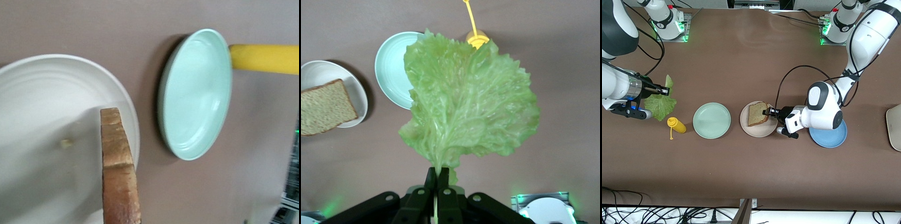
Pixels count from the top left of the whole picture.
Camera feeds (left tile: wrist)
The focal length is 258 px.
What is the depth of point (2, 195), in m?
0.22
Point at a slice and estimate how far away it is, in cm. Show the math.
Pixel: (121, 179)
Opposite edges: (102, 175), (135, 172)
Size in pixels = sqrt((135 - 102)^2 + (175 - 172)^2) = 33 px
True size ≈ 1.7 cm
Distance from the camera = focal length * true size / size in pixels = 258 * 1.7 / 33 = 13.3 cm
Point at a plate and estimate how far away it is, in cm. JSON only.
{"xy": [4, 172], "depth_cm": 21.5}
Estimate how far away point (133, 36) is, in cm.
30.3
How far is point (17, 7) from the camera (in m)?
0.20
